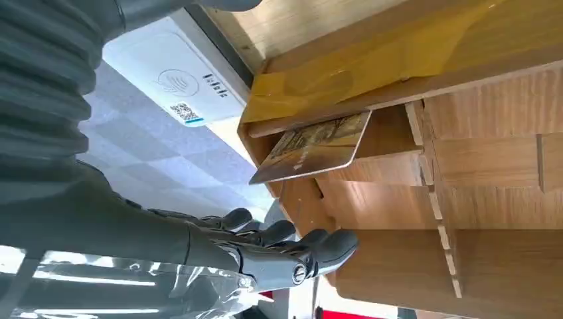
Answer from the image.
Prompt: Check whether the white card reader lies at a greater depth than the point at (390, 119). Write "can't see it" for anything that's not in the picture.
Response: Yes

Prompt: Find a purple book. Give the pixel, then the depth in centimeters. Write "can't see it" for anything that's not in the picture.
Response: can't see it

